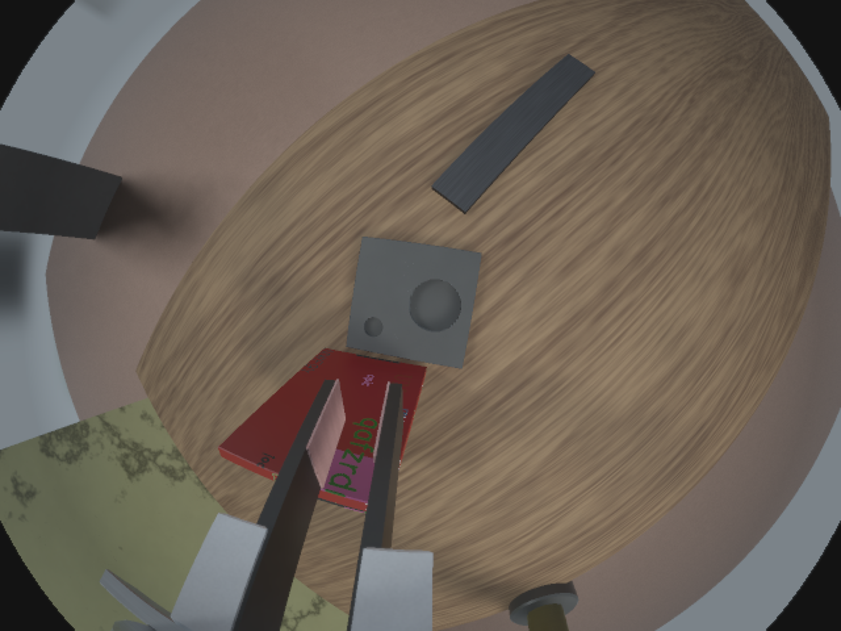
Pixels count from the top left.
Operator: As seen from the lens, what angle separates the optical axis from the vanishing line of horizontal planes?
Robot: 83°.
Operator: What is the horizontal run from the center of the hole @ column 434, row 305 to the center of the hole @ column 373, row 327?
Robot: 4.7cm.
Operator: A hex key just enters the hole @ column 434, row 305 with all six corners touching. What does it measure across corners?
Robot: 3.7cm.
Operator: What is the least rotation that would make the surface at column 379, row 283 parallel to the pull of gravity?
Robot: 90°.
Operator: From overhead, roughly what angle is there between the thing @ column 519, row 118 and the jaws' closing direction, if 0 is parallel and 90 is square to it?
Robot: 51°.
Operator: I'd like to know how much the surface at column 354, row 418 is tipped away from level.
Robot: 77°.
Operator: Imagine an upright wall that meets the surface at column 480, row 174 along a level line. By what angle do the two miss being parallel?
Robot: 90°.
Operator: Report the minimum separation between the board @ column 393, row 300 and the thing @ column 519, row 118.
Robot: 2.8cm.
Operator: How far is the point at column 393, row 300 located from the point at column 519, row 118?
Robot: 17.9cm.
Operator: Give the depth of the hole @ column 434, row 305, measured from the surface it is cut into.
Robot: 0.8cm.
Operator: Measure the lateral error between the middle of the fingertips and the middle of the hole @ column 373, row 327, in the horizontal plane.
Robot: 3.1cm.
